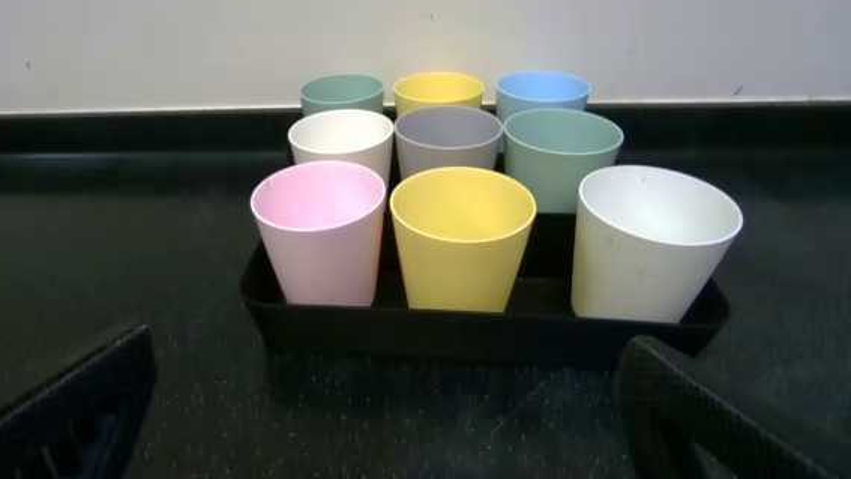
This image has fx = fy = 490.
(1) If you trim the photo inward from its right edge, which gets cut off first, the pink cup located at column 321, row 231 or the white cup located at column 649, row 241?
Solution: The white cup
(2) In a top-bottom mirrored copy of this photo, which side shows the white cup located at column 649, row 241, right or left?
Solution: Right
